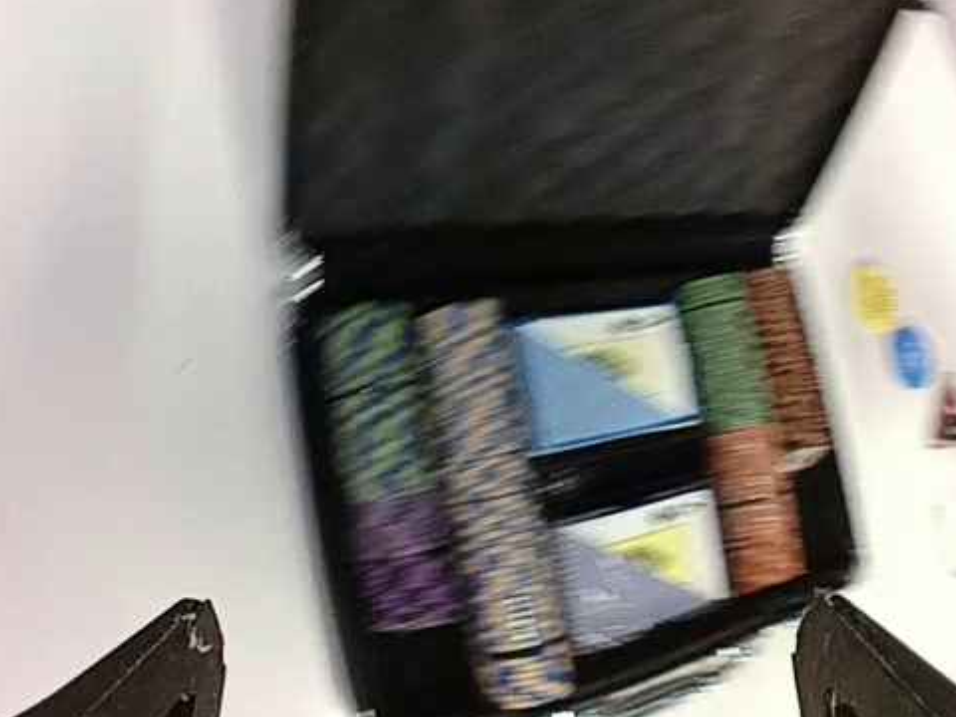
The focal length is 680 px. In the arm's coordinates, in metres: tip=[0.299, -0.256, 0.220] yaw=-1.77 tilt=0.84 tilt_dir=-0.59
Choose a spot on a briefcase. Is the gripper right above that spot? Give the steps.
Briefcase: pixel (586, 52)
Spot straight below the gripper: (332, 563)
Error right in the image: about 0.074 m
Error up in the image: about 0.203 m
Image right, in the arm's axes = (cos(yaw), sin(yaw)) = (cos(-1.77), sin(-1.77)) = (-0.198, -0.980)
Image up, in the arm's axes = (-sin(yaw), cos(yaw)) = (0.980, -0.198)
Move = error right * image right + error up * image up = 0.074 * (-0.198, -0.980) + 0.203 * (0.980, -0.198) = (0.184, -0.113) m
Goal = tip + move = (0.299, -0.256) + (0.184, -0.113) = (0.483, -0.369) m
Distance to move = sqrt(0.184^2 + (-0.113)^2) = 0.216 m
Lined up (within 0.02 m)? 0.216 >= 0.02, so no
